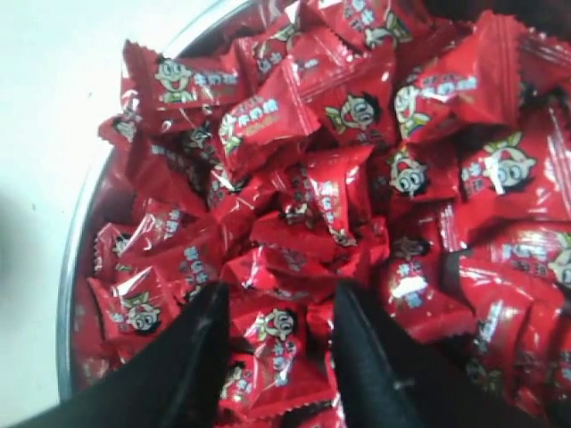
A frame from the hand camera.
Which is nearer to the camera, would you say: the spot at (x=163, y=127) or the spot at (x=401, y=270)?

the spot at (x=401, y=270)

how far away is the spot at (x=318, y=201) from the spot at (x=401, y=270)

0.034 m

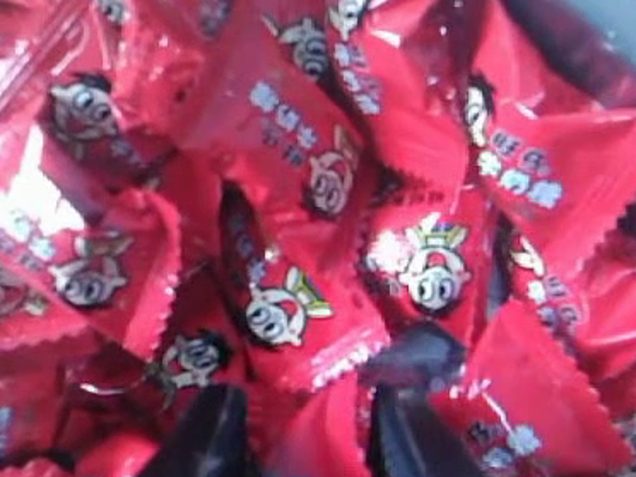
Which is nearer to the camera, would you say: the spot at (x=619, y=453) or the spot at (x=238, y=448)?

the spot at (x=238, y=448)

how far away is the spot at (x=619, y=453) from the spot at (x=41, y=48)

0.111 m

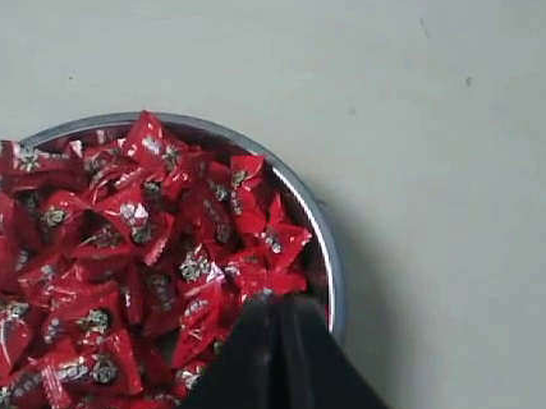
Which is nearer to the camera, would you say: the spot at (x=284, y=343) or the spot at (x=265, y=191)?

the spot at (x=284, y=343)

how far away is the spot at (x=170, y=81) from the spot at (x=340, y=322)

0.217 m

